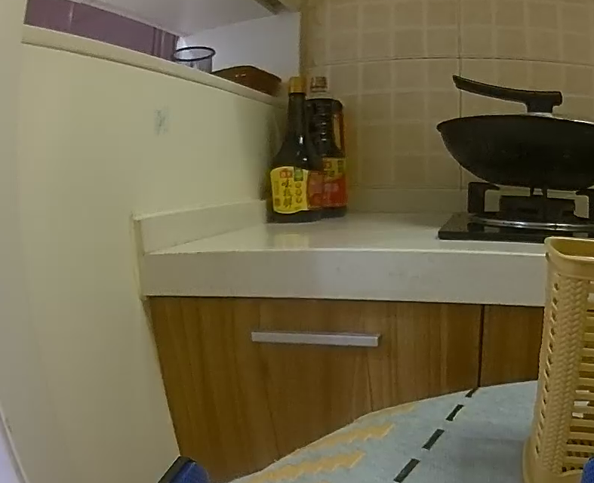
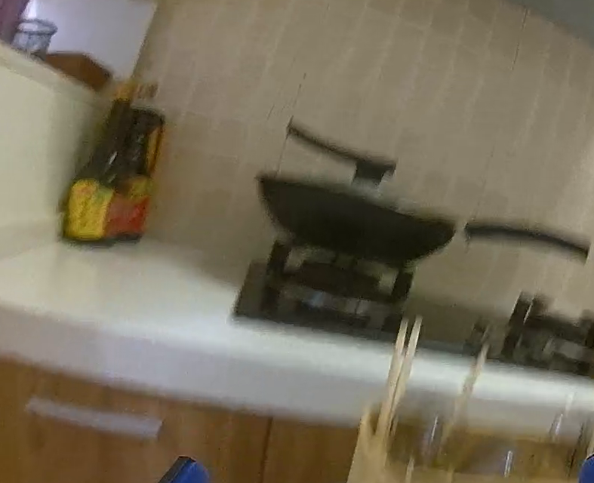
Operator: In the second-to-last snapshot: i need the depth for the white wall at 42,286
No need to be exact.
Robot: 41 cm
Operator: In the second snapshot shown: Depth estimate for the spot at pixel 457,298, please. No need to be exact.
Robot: 102 cm
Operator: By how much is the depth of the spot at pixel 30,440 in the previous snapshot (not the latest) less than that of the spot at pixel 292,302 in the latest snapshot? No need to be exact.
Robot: 23 cm
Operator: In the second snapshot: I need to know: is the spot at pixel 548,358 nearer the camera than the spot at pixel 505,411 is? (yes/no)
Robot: no
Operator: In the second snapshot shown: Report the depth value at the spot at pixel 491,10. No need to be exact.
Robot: 96 cm
